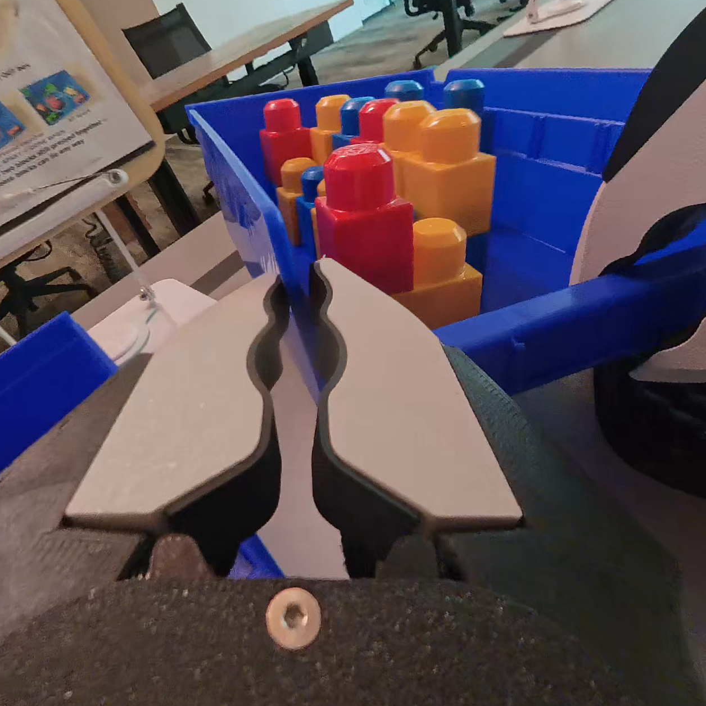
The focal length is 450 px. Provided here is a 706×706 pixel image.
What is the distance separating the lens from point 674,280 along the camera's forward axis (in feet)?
0.546

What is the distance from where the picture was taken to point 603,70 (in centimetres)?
25.2

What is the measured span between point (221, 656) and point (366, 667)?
1.5 cm

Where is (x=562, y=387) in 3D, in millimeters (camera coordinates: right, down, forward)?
(130, 18, 312)

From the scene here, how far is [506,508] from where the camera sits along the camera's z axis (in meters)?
0.071

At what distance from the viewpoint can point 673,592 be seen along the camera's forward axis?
22.1 centimetres

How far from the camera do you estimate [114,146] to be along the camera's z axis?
38.7 cm

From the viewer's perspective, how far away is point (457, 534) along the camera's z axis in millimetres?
67

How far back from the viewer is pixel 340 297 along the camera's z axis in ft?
0.365

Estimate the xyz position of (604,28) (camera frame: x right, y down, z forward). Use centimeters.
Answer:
(43.1, -57.4, 79.2)

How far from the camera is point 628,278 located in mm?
167

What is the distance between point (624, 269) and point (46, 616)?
0.618 ft

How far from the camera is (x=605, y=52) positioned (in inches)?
27.92

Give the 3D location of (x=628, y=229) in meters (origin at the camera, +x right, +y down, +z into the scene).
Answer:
(0.090, -0.044, 0.161)
